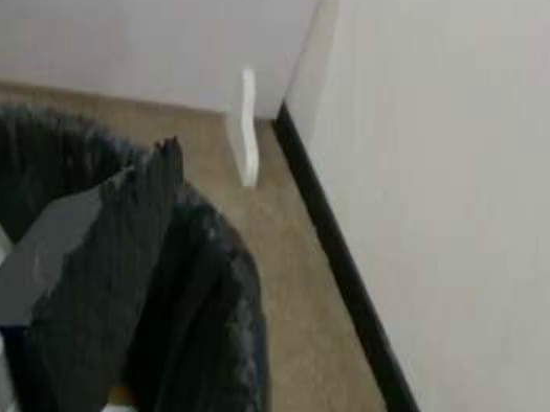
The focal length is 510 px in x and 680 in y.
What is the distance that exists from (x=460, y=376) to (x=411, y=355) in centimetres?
9.6

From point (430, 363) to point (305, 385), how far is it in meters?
0.190

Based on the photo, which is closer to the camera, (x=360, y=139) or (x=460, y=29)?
(x=460, y=29)

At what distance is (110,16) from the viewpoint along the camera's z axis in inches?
34.27

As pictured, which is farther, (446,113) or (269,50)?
(269,50)

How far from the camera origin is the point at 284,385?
74.2 centimetres

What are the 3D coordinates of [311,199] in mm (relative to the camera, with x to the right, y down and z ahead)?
(73, -10, 986)

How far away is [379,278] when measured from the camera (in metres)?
0.858

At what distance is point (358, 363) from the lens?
2.668ft

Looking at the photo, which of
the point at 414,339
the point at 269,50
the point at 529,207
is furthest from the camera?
the point at 269,50

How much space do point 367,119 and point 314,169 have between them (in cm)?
17.1

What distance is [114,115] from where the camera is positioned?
923 mm

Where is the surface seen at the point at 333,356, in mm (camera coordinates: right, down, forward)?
(93, 175, 805)

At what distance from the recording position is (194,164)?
94.3 centimetres

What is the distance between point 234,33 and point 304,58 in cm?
14.5

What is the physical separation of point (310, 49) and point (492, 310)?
532mm

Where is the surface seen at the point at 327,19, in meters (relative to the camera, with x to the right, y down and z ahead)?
(0.100, -0.267, 0.955)

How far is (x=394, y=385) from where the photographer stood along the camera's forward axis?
787 mm

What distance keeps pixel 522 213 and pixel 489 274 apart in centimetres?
8.2

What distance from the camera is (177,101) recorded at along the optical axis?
3.304 ft

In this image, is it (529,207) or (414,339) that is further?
(414,339)

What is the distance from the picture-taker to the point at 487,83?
649 millimetres

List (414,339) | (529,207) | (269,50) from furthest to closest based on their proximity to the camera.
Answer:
1. (269,50)
2. (414,339)
3. (529,207)
